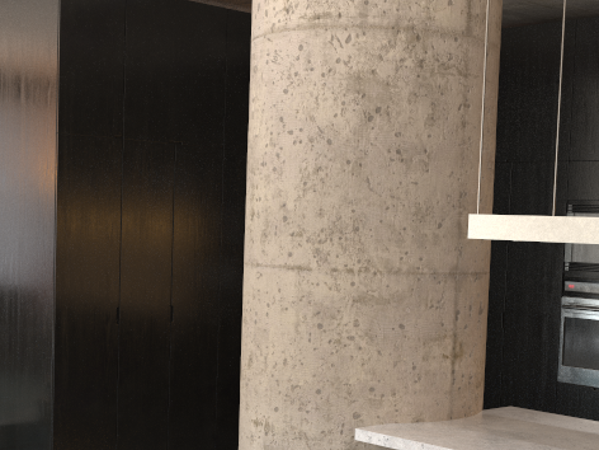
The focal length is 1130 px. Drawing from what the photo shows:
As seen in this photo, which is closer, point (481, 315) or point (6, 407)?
point (481, 315)

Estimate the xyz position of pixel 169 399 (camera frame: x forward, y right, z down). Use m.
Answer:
(6.75, -0.79, 1.05)

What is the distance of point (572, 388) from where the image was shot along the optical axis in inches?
267

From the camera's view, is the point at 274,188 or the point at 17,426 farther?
the point at 17,426

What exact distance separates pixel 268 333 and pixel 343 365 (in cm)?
37

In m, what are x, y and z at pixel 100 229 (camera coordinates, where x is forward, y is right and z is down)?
(6.41, -1.12, 0.03)

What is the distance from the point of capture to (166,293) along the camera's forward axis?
673 cm

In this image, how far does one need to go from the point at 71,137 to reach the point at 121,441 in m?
1.77

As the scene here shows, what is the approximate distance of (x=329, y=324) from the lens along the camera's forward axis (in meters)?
4.46

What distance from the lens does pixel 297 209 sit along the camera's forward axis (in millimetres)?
4539

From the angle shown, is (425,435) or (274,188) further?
(274,188)

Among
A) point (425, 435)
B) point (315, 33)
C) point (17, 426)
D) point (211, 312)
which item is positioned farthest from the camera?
point (211, 312)

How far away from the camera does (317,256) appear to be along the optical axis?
4490 millimetres

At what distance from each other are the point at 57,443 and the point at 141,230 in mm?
1304

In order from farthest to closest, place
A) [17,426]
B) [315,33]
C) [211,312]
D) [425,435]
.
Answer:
1. [211,312]
2. [17,426]
3. [315,33]
4. [425,435]

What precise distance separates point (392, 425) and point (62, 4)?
315 cm

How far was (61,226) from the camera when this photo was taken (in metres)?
6.24

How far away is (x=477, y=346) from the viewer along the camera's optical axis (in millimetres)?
4714

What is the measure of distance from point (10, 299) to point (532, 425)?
3358mm

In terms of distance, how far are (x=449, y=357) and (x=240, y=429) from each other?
995 mm

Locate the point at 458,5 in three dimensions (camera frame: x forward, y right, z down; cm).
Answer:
(453, 63, -86)

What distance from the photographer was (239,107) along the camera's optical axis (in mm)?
7075

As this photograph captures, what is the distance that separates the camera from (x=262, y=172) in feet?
15.4
